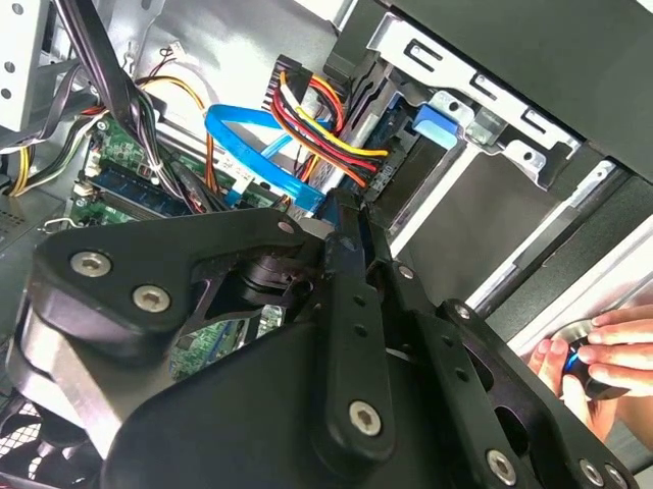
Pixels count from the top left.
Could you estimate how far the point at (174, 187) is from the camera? around 25.4 centimeters
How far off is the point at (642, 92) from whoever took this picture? around 12.6 centimeters
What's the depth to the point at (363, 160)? around 15.5 centimeters
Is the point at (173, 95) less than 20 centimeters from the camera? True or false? false
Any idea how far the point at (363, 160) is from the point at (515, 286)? around 8.2 centimeters
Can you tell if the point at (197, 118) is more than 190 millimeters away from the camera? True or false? true
